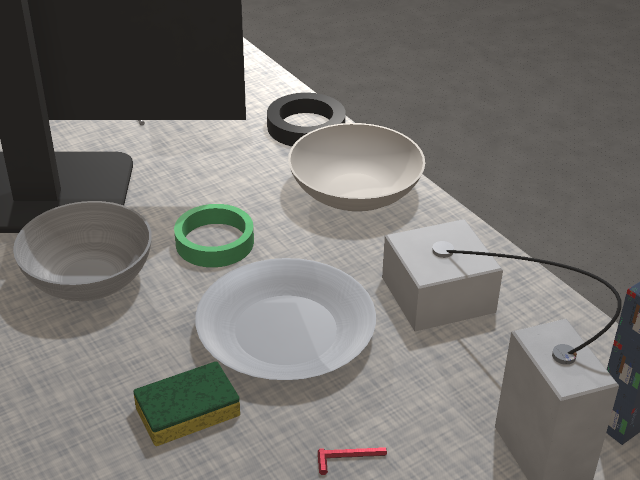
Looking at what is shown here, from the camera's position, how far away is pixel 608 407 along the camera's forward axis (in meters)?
0.882

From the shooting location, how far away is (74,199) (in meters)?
1.278

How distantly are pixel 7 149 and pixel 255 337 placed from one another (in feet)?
1.309

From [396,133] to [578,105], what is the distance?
1.591 metres

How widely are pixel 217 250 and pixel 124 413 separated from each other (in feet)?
0.801

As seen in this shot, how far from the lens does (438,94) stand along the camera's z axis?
2827mm

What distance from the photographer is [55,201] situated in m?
1.274

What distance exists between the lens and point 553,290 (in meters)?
1.165

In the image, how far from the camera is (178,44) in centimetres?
117.4

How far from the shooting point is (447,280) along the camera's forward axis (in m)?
1.076

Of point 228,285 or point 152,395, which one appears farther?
point 228,285

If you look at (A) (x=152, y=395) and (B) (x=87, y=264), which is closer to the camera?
(A) (x=152, y=395)

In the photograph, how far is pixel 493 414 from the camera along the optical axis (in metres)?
1.014

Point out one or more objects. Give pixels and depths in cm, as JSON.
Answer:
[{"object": "plate", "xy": [285, 319], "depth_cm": 111.5}]

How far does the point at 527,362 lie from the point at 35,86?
2.128 feet

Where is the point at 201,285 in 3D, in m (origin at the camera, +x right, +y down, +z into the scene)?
(-0.136, 0.052, 1.165)

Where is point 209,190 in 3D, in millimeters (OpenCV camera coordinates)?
(-143, -64, 1314)

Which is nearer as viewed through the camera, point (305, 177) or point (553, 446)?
point (553, 446)
